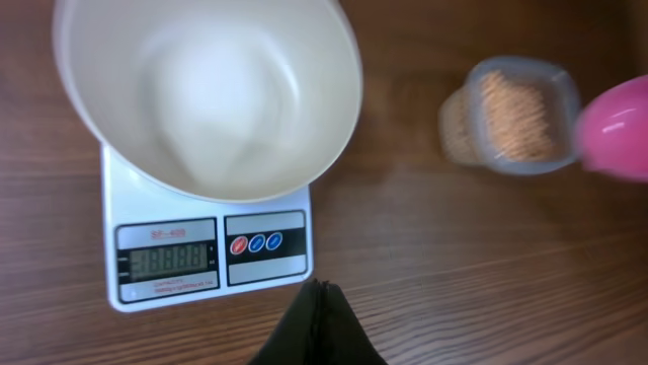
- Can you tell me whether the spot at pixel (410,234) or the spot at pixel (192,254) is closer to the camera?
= spot at pixel (192,254)
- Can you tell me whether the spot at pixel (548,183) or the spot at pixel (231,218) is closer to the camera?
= spot at pixel (231,218)
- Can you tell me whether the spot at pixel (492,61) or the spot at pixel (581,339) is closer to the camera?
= spot at pixel (492,61)
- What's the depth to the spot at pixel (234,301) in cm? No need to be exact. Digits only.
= 27
